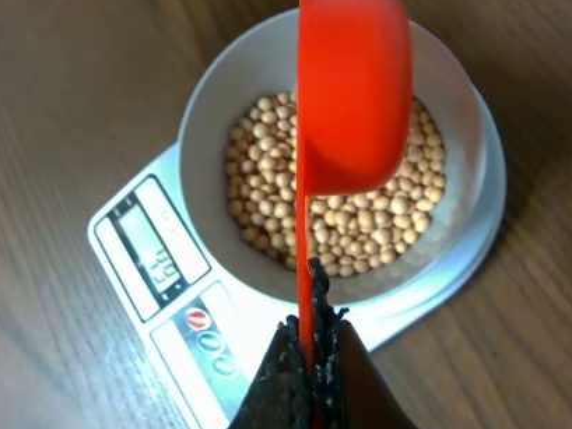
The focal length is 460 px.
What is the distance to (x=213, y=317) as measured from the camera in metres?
0.24

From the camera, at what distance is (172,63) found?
291mm

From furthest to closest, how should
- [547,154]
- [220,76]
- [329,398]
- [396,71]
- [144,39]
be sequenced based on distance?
[144,39]
[547,154]
[220,76]
[396,71]
[329,398]

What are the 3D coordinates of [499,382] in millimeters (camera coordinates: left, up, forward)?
(-105, -82, 220)

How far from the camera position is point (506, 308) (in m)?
0.22

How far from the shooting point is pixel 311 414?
6.6 centimetres

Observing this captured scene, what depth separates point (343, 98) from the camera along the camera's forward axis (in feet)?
0.35

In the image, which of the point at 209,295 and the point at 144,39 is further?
the point at 144,39

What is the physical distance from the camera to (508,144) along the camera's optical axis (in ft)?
0.75

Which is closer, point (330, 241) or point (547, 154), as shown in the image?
point (330, 241)

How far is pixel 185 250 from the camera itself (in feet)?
0.83

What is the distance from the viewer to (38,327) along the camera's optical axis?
297 millimetres

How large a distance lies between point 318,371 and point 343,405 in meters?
0.01

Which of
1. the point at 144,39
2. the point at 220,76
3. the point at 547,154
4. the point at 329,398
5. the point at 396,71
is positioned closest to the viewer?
the point at 329,398

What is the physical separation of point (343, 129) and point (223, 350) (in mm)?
167

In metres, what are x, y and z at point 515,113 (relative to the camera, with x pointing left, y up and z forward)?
(-0.120, 0.053, 0.230)

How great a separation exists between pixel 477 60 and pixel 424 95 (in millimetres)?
73

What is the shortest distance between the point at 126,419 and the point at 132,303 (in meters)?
0.07

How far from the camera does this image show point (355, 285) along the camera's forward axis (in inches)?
7.40

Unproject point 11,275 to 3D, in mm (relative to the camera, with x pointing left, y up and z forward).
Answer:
(182, -41, 308)

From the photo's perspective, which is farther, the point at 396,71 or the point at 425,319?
the point at 425,319

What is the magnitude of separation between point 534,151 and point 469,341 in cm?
10.2

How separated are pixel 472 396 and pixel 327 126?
0.585 ft
